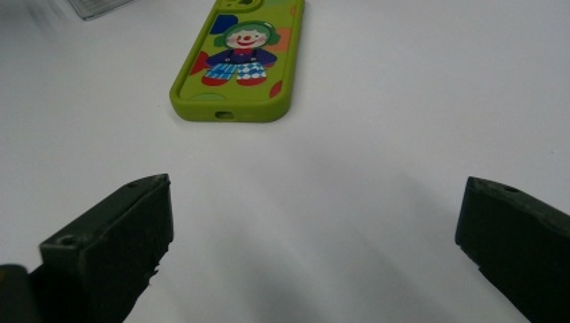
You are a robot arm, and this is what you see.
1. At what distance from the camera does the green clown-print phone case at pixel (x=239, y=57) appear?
198 mm
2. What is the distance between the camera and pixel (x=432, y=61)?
195 mm
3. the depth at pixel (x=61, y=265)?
54 mm
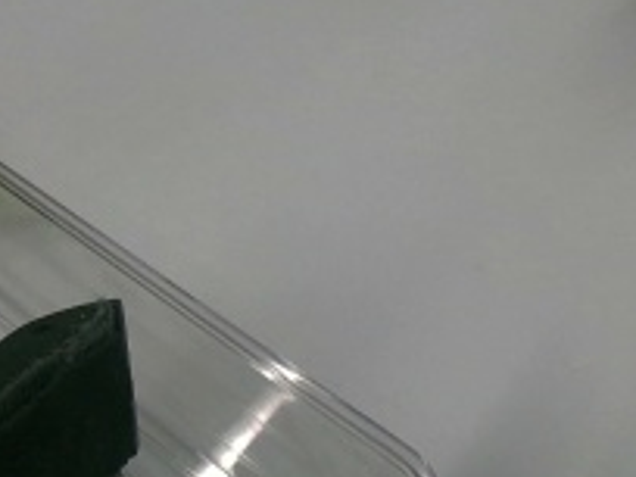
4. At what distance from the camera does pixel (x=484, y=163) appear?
249 mm
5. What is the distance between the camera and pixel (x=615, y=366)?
192 mm
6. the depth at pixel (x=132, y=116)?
265 mm
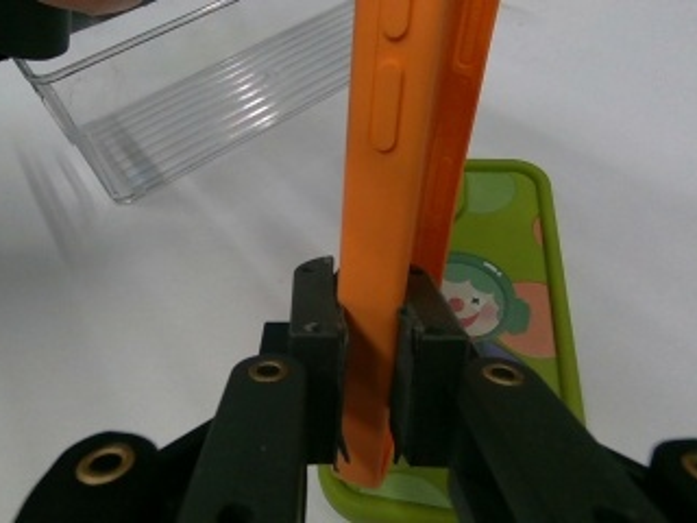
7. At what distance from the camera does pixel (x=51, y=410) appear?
172 mm
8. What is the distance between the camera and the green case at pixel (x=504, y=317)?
166 mm
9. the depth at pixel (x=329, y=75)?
301 mm
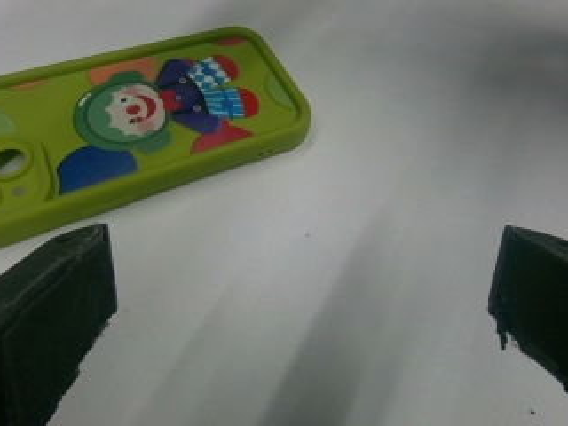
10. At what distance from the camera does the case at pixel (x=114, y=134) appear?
154 mm
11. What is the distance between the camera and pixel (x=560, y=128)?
209 mm
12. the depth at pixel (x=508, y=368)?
141 mm
